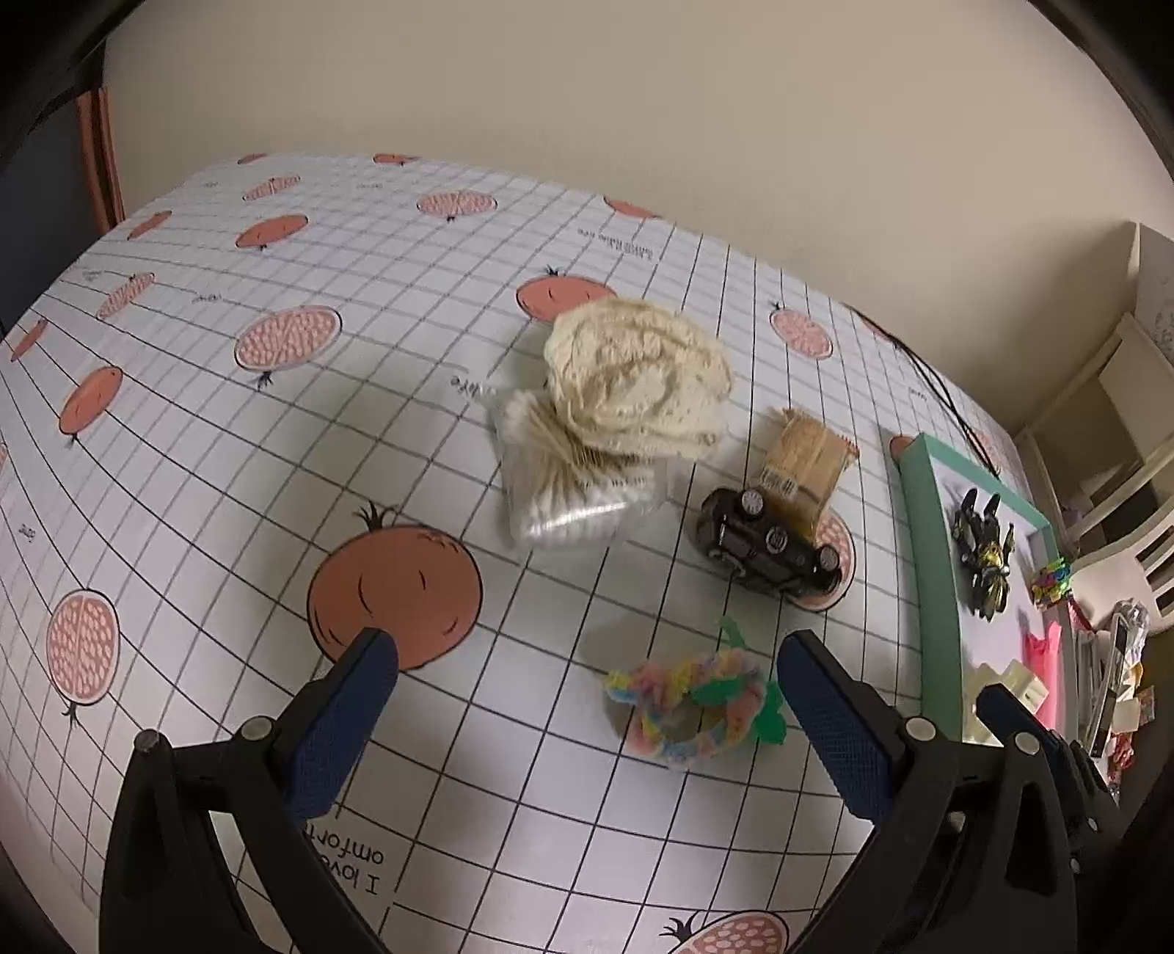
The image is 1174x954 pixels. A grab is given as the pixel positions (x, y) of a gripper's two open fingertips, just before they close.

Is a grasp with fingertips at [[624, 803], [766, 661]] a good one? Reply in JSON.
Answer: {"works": true}

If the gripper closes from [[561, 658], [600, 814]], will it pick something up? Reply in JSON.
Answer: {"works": false, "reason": "slips"}

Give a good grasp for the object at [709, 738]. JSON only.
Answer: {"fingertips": [[663, 639], [699, 784]]}

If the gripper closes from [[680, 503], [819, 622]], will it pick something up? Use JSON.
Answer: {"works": false, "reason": "blocked"}

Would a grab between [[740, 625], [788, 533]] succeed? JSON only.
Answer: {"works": true}

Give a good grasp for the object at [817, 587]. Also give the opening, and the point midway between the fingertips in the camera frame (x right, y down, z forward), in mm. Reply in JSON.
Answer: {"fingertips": [[737, 636], [796, 524]], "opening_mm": 72, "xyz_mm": [84, 32, 191]}

